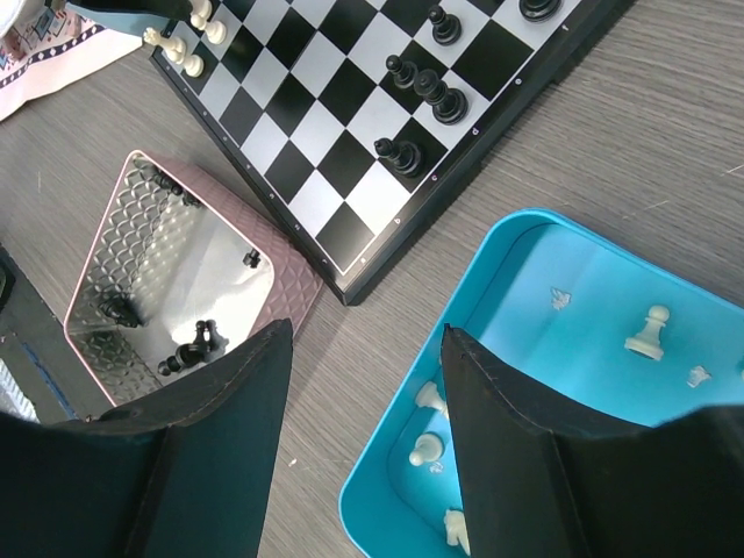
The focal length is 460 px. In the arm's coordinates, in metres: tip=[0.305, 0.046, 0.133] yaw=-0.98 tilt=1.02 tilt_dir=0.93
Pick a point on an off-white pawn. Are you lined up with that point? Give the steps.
Off-white pawn: at (430, 448)
Going straight down, the gripper lands at: (470, 322)
Error right in the image ≈ -0.022 m
Error up in the image ≈ -0.072 m
Image right, in the arm's axes = (cos(yaw), sin(yaw)) = (cos(-0.98), sin(-0.98)) = (0.557, -0.830)
Image up, in the arm's axes = (-sin(yaw), cos(yaw)) = (0.830, 0.557)
Move = error right × image right + error up × image up = -0.022 × (0.557, -0.830) + (-0.072) × (0.830, 0.557) = (-0.072, -0.022) m
Target = tip + move = (0.305, 0.046) + (-0.072, -0.022) = (0.233, 0.024) m
Distance to move = √((-0.072)² + (-0.022)²) = 0.075 m
Lined up (within 0.02 m)? 0.075 ≥ 0.02, so no
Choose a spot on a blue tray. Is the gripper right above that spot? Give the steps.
Blue tray: at (549, 293)
Going straight down, the gripper lands at: (470, 322)
Error right in the image ≈ 0.042 m
Error up in the image ≈ 0.015 m
Image right, in the arm's axes = (cos(yaw), sin(yaw)) = (cos(-0.98), sin(-0.98)) = (0.557, -0.830)
Image up, in the arm's axes = (-sin(yaw), cos(yaw)) = (0.830, 0.557)
Move = error right × image right + error up × image up = 0.042 × (0.557, -0.830) + 0.015 × (0.830, 0.557) = (0.036, -0.027) m
Target = tip + move = (0.305, 0.046) + (0.036, -0.027) = (0.341, 0.019) m
Distance to move = √(0.036² + (-0.027)²) = 0.045 m
Lined up (within 0.02 m)? 0.045 ≥ 0.02, so no
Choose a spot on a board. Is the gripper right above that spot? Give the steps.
Board: at (295, 95)
Going straight down, the gripper lands at: (470, 322)
Error right in the image ≈ -0.110 m
Error up in the image ≈ 0.146 m
Image right, in the arm's axes = (cos(yaw), sin(yaw)) = (cos(-0.98), sin(-0.98)) = (0.557, -0.830)
Image up, in the arm's axes = (-sin(yaw), cos(yaw)) = (0.830, 0.557)
Move = error right × image right + error up × image up = -0.110 × (0.557, -0.830) + 0.146 × (0.830, 0.557) = (0.060, 0.173) m
Target = tip + move = (0.305, 0.046) + (0.060, 0.173) = (0.365, 0.219) m
Distance to move = √(0.060² + 0.173²) = 0.183 m
Lined up (within 0.02 m)? 0.183 ≥ 0.02, so no
